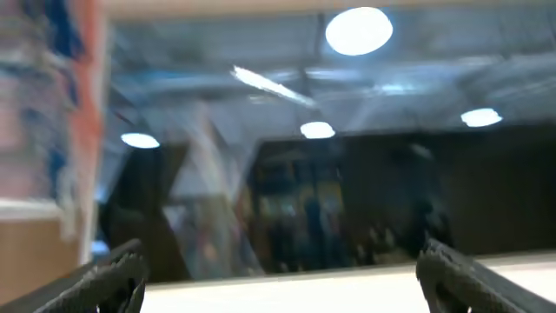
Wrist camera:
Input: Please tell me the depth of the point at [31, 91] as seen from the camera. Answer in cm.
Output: Approximately 69.4 cm.
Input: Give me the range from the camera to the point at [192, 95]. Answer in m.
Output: I'd say 0.988 m.
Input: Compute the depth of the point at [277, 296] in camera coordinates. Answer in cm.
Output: Approximately 77.1 cm.
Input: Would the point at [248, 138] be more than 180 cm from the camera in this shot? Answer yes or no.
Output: no
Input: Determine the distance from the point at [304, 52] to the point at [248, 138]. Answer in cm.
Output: Just about 36.3 cm.
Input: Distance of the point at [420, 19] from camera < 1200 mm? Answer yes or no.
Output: yes
